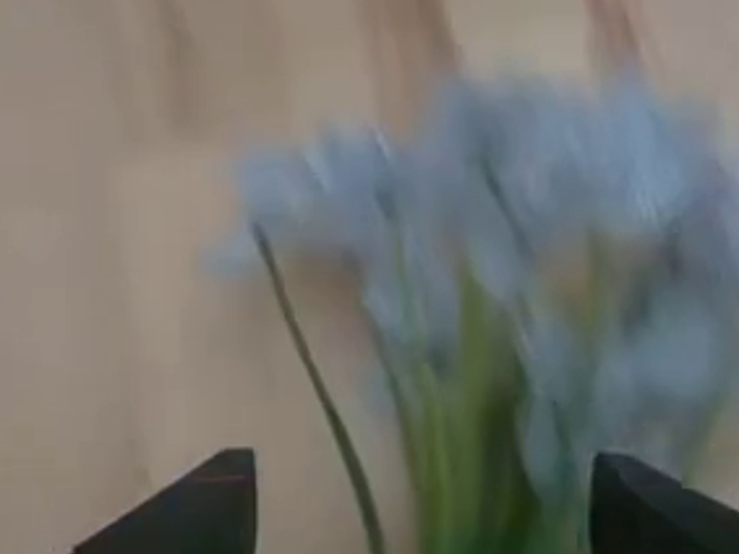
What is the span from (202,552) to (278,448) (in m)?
0.123

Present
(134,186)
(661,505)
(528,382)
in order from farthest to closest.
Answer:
1. (134,186)
2. (528,382)
3. (661,505)

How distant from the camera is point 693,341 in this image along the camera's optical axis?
199 mm

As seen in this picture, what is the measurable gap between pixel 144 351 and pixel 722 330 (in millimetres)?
138

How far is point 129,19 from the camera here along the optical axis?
23.4 centimetres

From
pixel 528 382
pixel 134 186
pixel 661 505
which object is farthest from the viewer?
pixel 134 186

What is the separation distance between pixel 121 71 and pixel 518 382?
13.3cm

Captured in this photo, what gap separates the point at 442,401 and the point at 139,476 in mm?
73

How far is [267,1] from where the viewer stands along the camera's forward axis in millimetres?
235

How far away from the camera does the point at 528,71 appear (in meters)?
0.227

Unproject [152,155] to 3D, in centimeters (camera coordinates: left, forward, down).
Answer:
(5.6, 22.1, -3.1)

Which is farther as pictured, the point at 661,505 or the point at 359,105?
the point at 359,105

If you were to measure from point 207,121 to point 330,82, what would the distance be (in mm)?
34

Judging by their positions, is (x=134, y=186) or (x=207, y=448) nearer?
(x=207, y=448)

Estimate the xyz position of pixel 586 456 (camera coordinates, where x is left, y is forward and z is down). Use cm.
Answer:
(-4.9, 19.2, 4.1)

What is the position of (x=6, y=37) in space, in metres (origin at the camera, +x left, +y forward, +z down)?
(0.099, 0.233, -0.065)

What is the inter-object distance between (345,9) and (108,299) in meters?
0.101

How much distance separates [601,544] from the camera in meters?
0.101

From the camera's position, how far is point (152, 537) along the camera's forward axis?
0.248 ft

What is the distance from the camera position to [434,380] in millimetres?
198

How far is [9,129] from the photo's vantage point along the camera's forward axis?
0.224m

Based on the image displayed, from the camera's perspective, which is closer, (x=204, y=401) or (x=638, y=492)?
(x=638, y=492)

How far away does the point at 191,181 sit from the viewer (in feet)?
0.716
